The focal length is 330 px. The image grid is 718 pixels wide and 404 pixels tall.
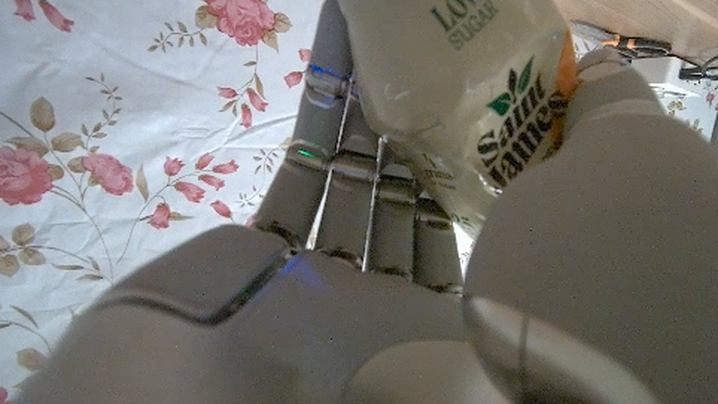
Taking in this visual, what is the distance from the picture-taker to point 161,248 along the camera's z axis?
39.1 cm

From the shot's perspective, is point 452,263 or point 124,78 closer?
point 452,263

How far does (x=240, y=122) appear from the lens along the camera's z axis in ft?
1.233

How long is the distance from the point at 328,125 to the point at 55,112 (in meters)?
0.343

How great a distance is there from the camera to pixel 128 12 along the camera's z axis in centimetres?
32.4

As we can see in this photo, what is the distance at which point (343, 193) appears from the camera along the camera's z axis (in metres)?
0.108

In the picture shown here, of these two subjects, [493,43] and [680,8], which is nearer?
[493,43]

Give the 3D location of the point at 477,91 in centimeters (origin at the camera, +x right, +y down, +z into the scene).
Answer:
(3.1, -2.7, 8.2)

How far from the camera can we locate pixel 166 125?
1.175ft

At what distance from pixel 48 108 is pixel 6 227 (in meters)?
0.107

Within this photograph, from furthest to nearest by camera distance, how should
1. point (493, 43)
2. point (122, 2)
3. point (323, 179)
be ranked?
1. point (122, 2)
2. point (323, 179)
3. point (493, 43)

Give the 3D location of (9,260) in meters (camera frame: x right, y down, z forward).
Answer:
(-0.315, 0.048, 0.347)

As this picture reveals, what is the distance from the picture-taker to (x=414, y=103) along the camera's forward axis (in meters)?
0.088

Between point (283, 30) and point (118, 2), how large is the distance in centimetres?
13.9

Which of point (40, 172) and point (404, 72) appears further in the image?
point (40, 172)

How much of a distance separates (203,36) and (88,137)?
0.137 meters

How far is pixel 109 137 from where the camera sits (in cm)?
34.7

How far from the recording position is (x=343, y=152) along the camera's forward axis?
0.110 m

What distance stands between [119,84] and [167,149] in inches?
2.57

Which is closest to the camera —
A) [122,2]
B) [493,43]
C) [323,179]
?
[493,43]

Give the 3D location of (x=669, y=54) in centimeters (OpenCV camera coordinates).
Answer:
(49.1, -21.6, 45.9)

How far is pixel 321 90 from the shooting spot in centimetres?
10.8

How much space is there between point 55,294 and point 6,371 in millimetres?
76
